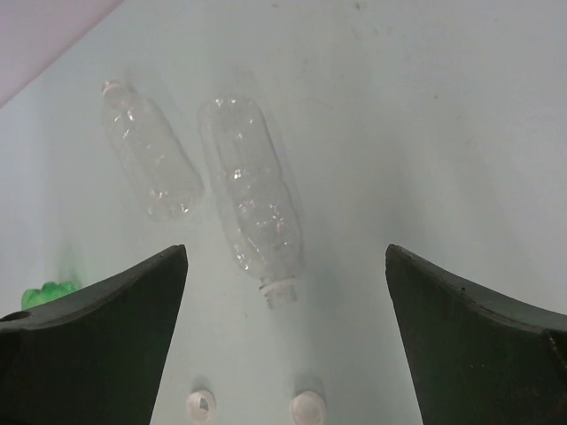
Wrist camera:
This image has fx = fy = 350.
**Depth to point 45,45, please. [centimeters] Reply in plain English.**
Point 45,45 has a depth from the camera of 55.4 cm.

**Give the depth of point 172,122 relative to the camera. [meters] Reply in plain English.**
The camera sees point 172,122 at a depth of 0.433 m.

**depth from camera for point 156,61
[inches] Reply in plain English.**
Point 156,61 lies at roughly 18.4 in from the camera.

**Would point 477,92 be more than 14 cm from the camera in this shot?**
yep

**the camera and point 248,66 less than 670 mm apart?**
yep

